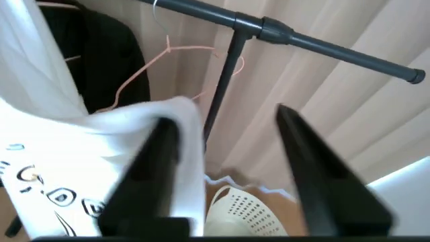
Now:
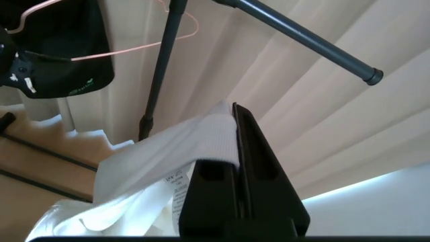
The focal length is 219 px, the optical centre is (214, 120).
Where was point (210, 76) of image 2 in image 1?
[239, 95]
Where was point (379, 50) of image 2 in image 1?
[400, 44]
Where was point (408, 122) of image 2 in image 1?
out of view
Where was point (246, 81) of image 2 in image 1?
[275, 93]
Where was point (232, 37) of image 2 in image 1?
[257, 57]
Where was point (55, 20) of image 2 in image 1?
[106, 74]
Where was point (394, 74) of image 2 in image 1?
[418, 62]
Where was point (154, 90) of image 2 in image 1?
[210, 120]
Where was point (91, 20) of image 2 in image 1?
[132, 67]
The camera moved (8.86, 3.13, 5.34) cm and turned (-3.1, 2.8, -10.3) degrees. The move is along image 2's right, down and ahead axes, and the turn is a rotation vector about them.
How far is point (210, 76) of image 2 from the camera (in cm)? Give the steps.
In image 1: (239, 95)
Lens distortion: small
With the camera's turn undone = (239, 95) rotated by (3.1, -2.8, 10.3) degrees = (234, 87)
Disparity in x = 234 - 210 = 24 px
Pixels from centre = 234 - 214 = 20 px
Depth = (focal length × move right - pixels from centre × move ahead) / disparity = (219 × 8.86 - 20 × 5.34) / 24 = (1940.34 - 106.8) / 24 = 1833.54 / 24 = 76.4 cm
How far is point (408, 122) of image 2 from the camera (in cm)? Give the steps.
In image 1: out of view, so can't triangulate
Estimated depth ≈ 71.6 cm
